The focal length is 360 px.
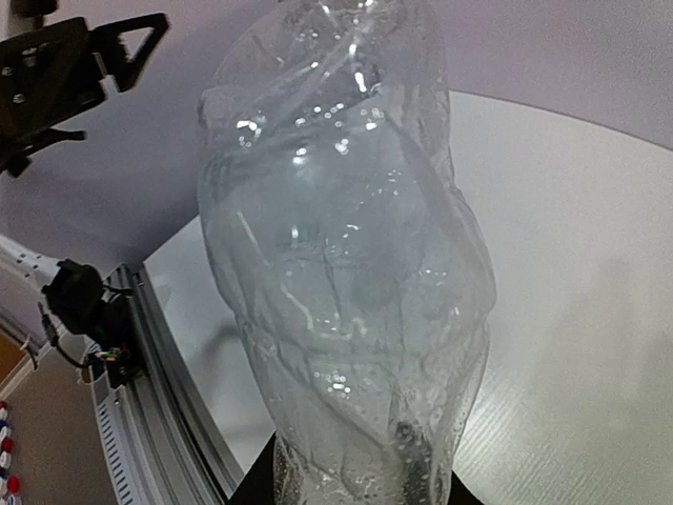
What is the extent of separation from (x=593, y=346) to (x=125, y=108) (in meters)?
0.768

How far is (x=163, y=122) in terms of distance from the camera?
0.621m

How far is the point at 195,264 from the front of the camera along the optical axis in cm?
55.7

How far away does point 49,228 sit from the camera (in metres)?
0.552

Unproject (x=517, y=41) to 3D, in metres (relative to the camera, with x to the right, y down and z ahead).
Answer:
(0.310, -0.347, 0.467)

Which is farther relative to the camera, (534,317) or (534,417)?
(534,317)

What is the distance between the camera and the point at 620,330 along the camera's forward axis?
0.809 feet

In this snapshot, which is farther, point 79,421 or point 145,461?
point 79,421

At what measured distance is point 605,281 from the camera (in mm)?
283

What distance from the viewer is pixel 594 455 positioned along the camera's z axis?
7.74 inches

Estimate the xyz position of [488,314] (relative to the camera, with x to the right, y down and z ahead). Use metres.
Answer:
(0.153, 0.058, 0.321)

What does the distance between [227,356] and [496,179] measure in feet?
1.329

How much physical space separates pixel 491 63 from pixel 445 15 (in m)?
0.120

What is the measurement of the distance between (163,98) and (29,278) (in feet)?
1.332

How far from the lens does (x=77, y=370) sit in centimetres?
49.7

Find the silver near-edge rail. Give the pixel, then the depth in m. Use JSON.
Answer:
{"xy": [147, 379], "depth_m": 0.429}

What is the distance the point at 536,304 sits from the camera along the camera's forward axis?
0.999 ft

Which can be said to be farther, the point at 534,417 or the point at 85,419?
the point at 85,419
